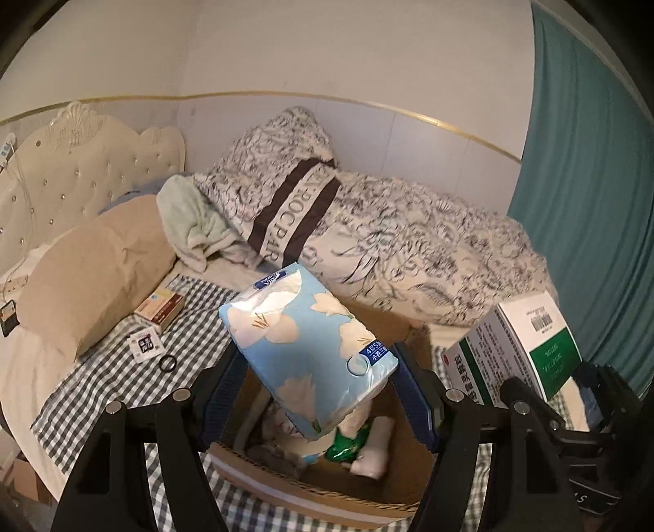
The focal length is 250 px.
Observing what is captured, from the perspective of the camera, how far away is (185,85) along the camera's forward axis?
112.7 centimetres

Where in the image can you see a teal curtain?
[592,204]

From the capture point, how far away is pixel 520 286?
23.62 inches

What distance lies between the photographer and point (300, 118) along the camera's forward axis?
855 mm

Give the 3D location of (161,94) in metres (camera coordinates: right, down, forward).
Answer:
(-0.962, -1.153, 1.007)

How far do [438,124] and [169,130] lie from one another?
1552mm

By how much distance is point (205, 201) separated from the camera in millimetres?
655

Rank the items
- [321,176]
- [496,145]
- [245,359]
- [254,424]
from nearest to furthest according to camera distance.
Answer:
[245,359] < [254,424] < [321,176] < [496,145]

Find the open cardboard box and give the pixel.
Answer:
(311, 487)

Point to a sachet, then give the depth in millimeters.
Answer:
(143, 346), 385 millimeters

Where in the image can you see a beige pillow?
(94, 274)

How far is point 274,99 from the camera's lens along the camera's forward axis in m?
1.097

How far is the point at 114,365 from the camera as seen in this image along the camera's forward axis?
0.326 metres

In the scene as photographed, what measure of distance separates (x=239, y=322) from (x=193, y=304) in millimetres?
489

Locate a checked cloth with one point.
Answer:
(102, 393)

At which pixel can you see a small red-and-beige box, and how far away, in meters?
[161,307], 0.456 meters

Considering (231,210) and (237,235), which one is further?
(237,235)

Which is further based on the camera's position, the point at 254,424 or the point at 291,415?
the point at 254,424

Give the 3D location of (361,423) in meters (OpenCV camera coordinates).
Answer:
(0.065, 0.204, 0.317)

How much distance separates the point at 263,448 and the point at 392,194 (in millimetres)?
740

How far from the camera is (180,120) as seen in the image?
1.260 meters

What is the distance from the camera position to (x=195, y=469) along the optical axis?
4.4 cm
